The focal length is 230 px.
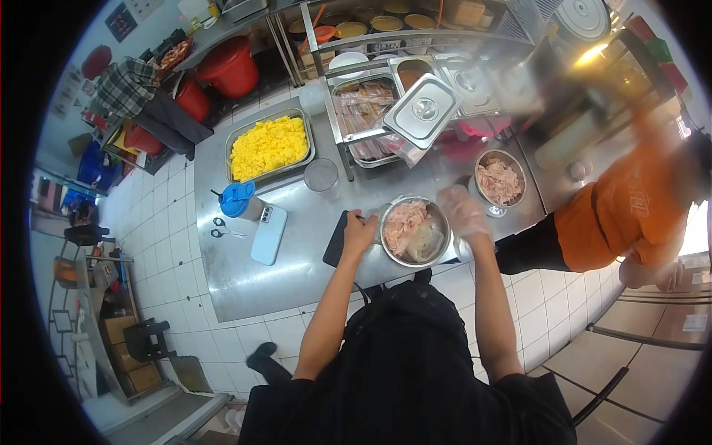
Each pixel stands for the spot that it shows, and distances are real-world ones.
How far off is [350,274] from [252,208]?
390 mm

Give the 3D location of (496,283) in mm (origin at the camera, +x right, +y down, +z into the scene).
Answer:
(219, 119, 380)

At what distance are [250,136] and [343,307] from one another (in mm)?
594

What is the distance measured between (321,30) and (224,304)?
78.97 inches

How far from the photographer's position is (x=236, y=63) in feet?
3.837

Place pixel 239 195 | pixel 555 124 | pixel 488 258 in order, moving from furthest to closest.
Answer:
pixel 555 124
pixel 239 195
pixel 488 258

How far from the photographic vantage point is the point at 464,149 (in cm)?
74.4

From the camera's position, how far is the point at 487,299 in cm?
37.4

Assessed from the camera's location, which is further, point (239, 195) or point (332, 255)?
point (332, 255)

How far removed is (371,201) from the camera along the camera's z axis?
70.9 cm

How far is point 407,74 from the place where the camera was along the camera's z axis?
18.16 inches

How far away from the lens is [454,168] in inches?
29.42

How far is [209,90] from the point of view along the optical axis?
1.243m

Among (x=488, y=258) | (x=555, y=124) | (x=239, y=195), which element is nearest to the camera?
(x=488, y=258)

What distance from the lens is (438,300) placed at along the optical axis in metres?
0.514

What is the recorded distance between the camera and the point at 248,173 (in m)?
0.600

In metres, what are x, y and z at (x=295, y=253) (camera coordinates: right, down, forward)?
(-0.247, 0.093, 0.616)

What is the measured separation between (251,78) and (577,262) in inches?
94.29

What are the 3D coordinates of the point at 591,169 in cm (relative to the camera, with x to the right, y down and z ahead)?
(90.9, -22.3, 64.5)

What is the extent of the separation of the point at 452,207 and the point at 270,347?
1624mm

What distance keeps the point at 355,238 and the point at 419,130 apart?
0.261 m
